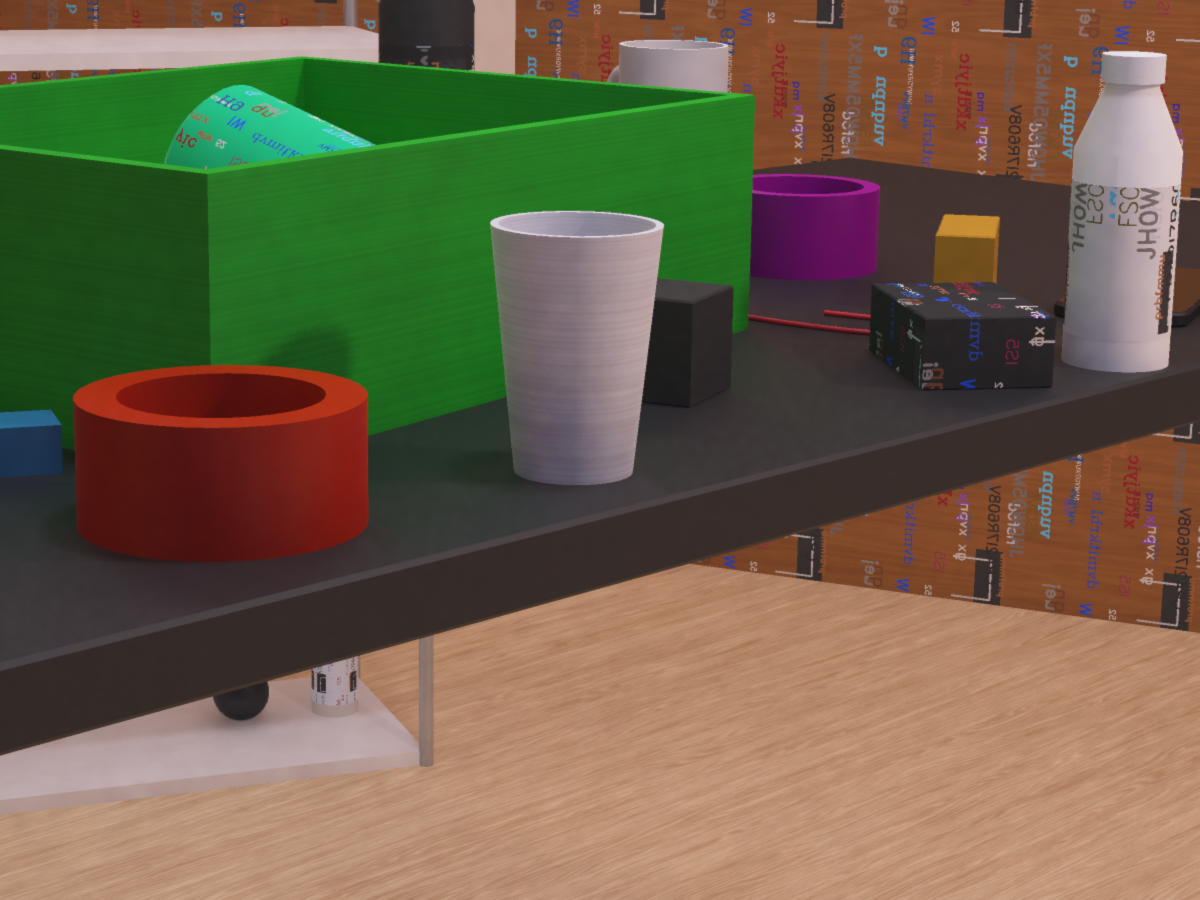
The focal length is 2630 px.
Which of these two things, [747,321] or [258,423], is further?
[747,321]

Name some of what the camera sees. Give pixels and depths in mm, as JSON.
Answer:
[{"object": "bottle", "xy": [1123, 223], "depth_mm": 1244}, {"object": "cup", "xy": [575, 338], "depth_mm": 1011}]

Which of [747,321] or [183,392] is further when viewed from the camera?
[747,321]

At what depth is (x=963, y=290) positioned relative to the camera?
4.187 ft

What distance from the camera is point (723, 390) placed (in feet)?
3.95

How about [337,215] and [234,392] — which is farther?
[337,215]

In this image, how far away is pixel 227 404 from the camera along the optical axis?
1.00 m

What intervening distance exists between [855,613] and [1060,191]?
70.78 inches

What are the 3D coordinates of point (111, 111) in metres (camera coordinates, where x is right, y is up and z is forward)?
(-0.252, 0.175, 1.358)

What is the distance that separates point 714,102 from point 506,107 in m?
0.15

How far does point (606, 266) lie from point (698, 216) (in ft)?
0.98

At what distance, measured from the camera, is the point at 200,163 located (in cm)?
124.5

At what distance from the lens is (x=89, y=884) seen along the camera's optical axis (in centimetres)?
267.0

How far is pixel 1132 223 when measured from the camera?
1244 mm

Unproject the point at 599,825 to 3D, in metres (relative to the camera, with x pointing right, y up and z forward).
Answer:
(-0.001, -0.407, 2.850)

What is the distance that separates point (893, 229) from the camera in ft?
5.54

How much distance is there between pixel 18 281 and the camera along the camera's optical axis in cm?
107.3

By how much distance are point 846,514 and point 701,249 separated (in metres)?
0.24
